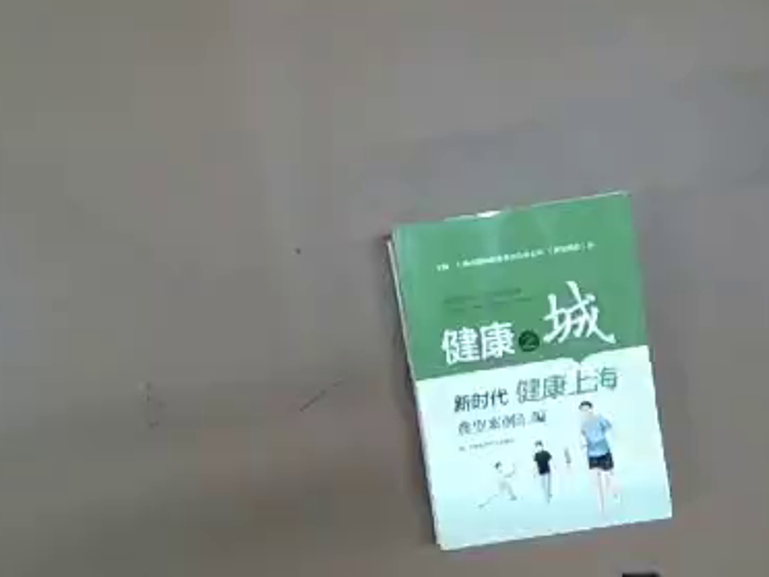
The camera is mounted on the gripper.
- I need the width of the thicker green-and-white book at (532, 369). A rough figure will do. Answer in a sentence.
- The thicker green-and-white book at (532, 369) measures 17 cm across.
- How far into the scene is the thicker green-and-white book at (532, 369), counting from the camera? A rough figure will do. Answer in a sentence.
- The thicker green-and-white book at (532, 369) sits 58 cm from the camera.
